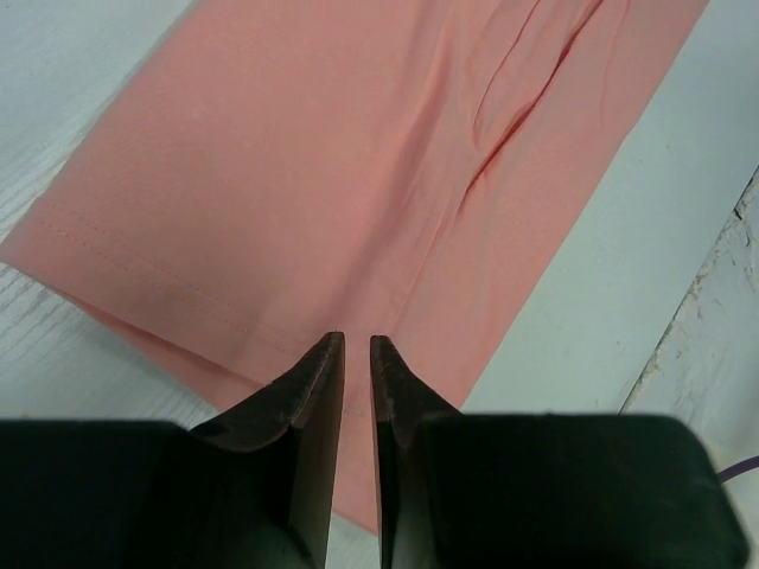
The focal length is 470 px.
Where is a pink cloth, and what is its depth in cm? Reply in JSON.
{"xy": [359, 168], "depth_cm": 22.1}
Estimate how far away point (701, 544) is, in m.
0.029
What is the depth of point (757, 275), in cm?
43.2
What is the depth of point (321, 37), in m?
0.205
